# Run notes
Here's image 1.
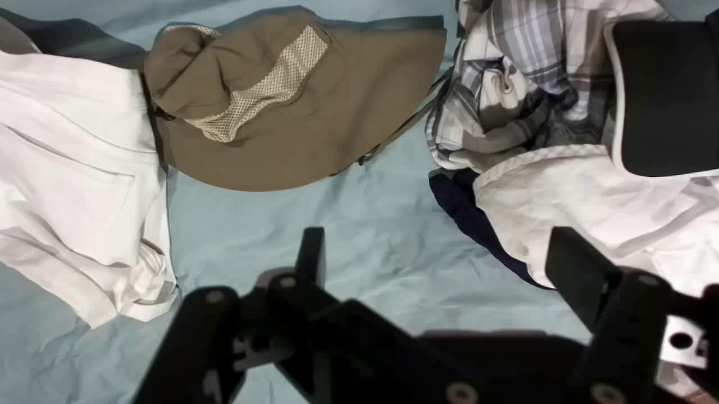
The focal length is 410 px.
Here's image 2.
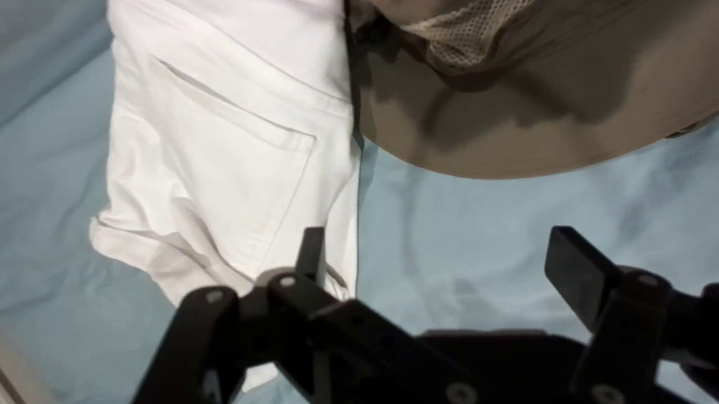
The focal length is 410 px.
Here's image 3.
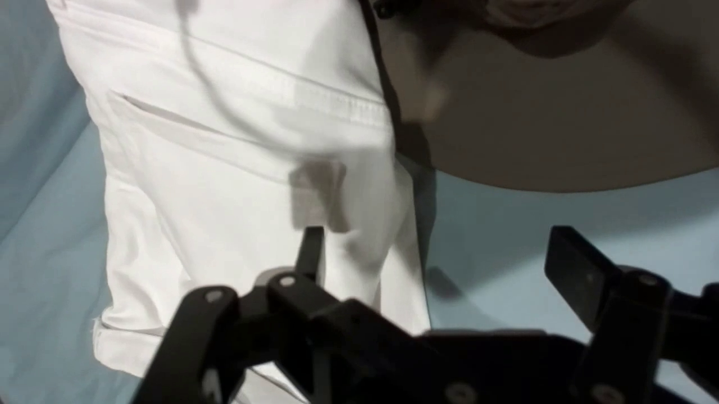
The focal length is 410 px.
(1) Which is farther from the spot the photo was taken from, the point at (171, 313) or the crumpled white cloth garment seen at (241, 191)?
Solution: The point at (171, 313)
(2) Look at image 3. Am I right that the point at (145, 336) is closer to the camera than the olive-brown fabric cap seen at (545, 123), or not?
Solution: No
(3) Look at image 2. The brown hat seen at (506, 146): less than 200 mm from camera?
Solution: No
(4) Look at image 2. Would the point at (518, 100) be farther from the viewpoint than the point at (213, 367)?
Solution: Yes
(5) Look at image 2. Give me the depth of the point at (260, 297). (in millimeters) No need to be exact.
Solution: ~115 mm
